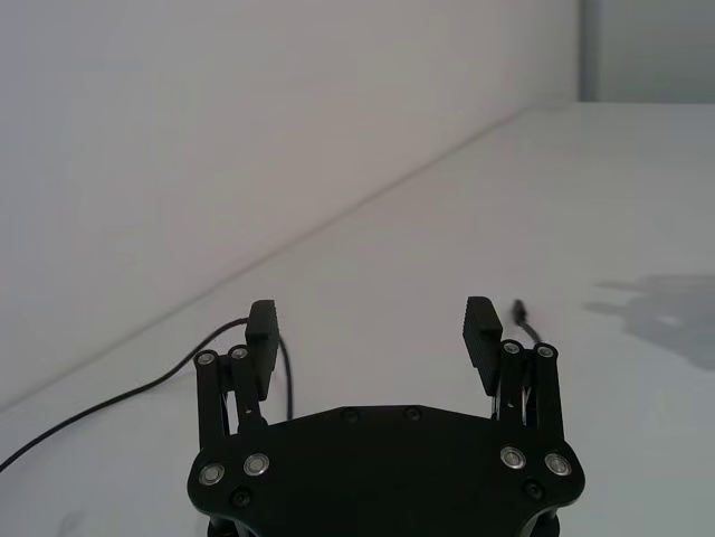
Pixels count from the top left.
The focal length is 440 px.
### Identify whichever of the spot at x=652, y=391 and the spot at x=194, y=198 lies farther from the camera.
the spot at x=194, y=198

### Who's farther from the camera here, the spot at x=188, y=265 or the spot at x=473, y=104?
The spot at x=473, y=104, by depth.

### Can you tell me whether the spot at x=117, y=252 or the spot at x=103, y=465 is closer to the camera?
The spot at x=103, y=465, it seems.

### how far away is the spot at x=142, y=115 from the camera in this shot
Give it in cm.
Close to 45 centimeters.

